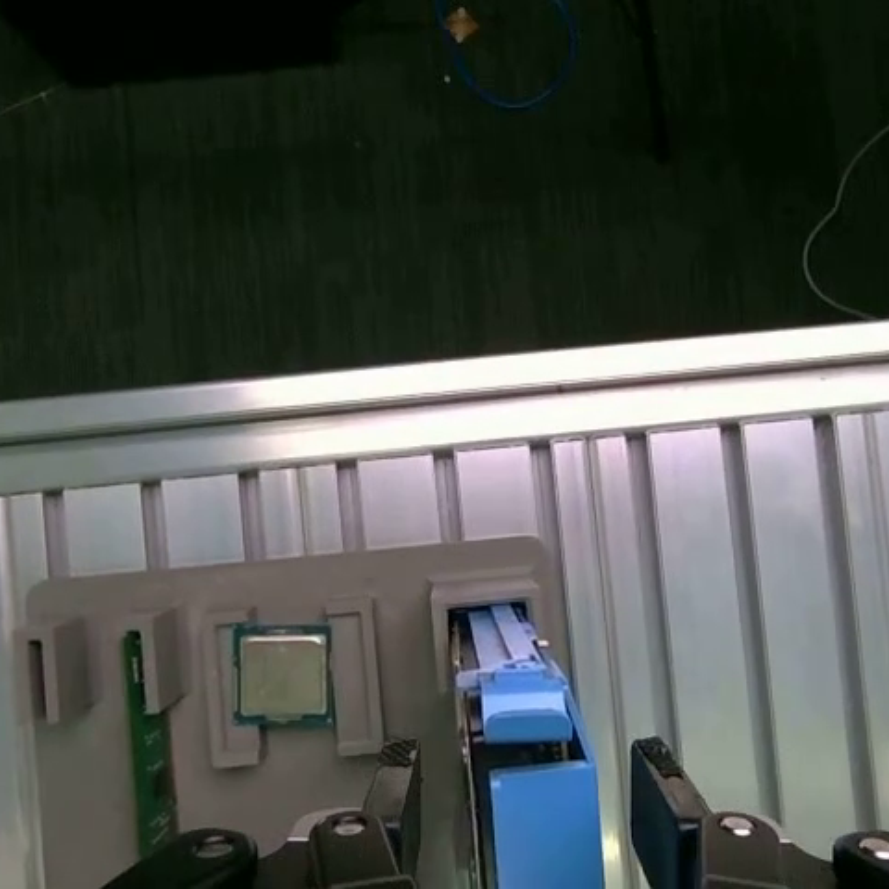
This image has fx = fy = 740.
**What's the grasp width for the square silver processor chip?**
around 3.3 cm

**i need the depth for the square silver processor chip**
around 27.4 cm

